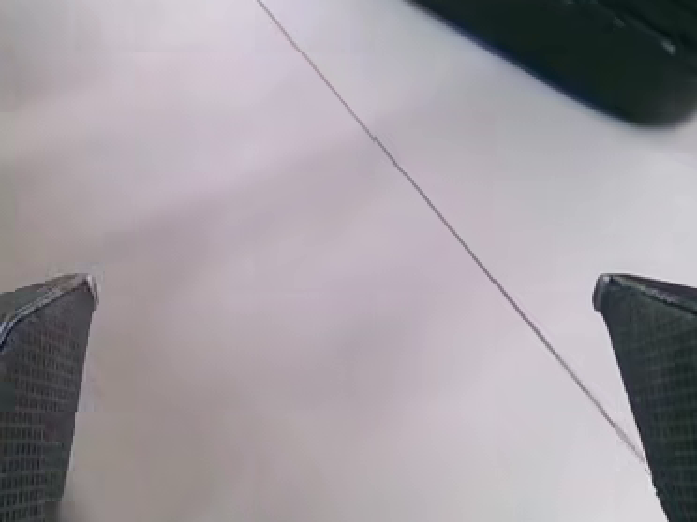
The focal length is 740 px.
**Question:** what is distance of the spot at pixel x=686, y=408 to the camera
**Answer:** Estimated at 0.087 metres.

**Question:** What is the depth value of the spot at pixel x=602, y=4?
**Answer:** Close to 0.348 metres.

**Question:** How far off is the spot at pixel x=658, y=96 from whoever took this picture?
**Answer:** 0.377 metres.

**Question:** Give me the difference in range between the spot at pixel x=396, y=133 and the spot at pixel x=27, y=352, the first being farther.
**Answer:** Around 0.272 metres, I think.

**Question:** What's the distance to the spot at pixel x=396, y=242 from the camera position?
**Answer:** It's 0.313 metres away.

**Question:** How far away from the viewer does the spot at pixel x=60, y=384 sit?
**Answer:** About 0.086 metres.

